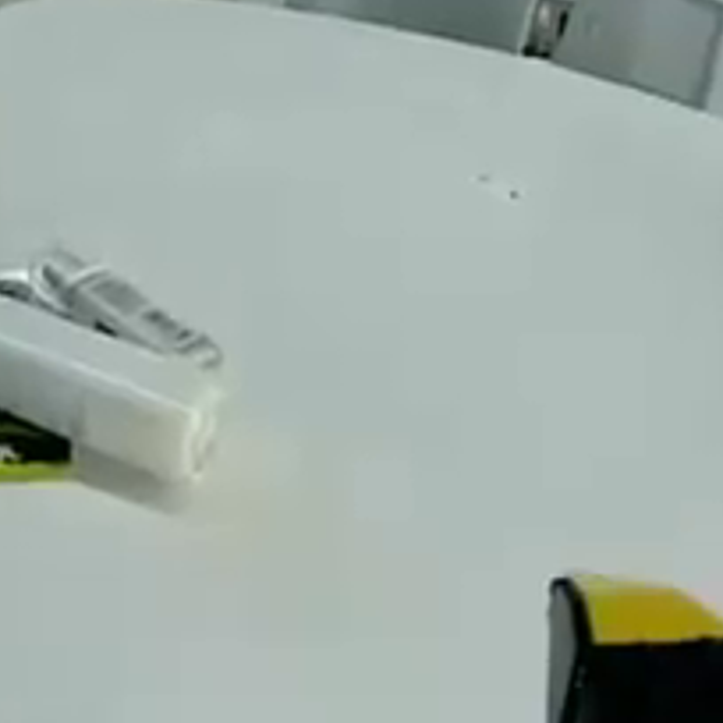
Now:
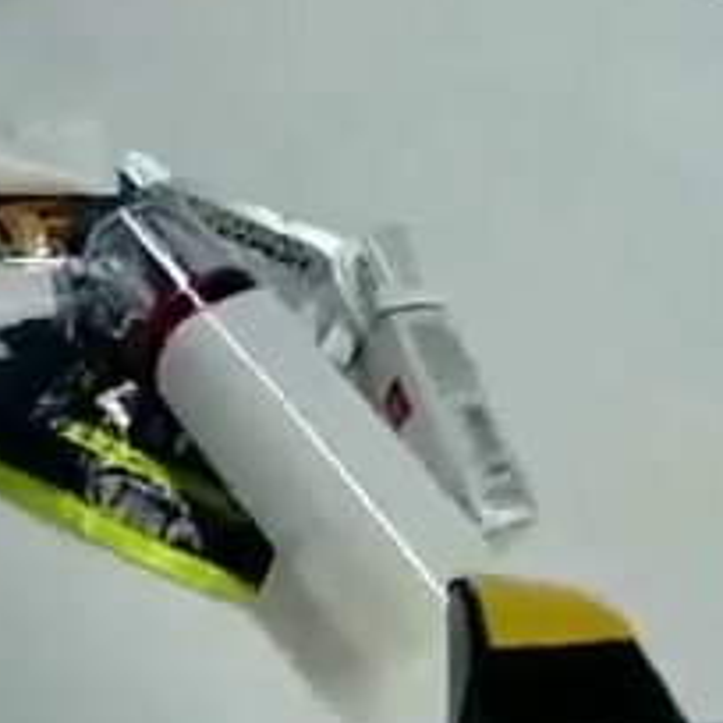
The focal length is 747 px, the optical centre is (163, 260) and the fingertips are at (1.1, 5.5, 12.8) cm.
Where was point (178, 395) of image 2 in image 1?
out of view
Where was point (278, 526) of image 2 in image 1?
[65, 424]
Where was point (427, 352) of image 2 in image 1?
[108, 297]
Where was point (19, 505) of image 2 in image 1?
out of view
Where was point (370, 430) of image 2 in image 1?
[91, 337]
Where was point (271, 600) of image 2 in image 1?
[80, 467]
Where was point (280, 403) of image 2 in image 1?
[31, 344]
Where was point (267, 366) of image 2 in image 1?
[16, 335]
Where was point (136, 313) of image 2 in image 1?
out of view
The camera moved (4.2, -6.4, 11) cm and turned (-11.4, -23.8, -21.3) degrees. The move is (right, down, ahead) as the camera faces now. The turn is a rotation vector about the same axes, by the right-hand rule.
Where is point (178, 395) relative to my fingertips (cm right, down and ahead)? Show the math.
Match in image 1: out of view, so can't triangulate
Depth ~ 21.8 cm
Right of the camera = (x - centre x) * depth / focal length = (178 - 163) * 21.8 / 747 = 0.4 cm
Down from the camera = (y - centre y) * depth / focal length = (395 - 260) * 21.8 / 747 = 3.9 cm
From the fingertips = (right, down, depth) - fingertips = (0.4, 3.9, 21.8) - (1.1, 5.5, 12.8) = (-0.7, -1.6, 9.0) cm
Between the fingers? no
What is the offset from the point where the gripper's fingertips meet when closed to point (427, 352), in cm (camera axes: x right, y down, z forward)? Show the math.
Match in image 1: (108, 297)
Lens distortion: small
Corrected for the turn = (108, 297) rotated by (11.4, 23.8, 21.3) degrees = (442, 183)
Parallax in y = 183 - 352 = -169 px
Pixels from centre = 183 - 260 = -77 px
Depth = (focal length * move down - pixels from centre * move ahead) / parallax = (747 * (-6.4) - (-77) * 11) / (-169) = (-4780.8 - (-847)) / (-169) = -3933.8 / (-169) = 23.3 cm
Right of the camera ~ 8.6 cm
Down from the camera ~ 3.0 cm
From the fingertips = (right, down, depth) - fingertips = (8.6, 3.0, 23.3) - (1.1, 5.5, 12.8) = (7.5, -2.5, 10.5) cm
Between the fingers? no
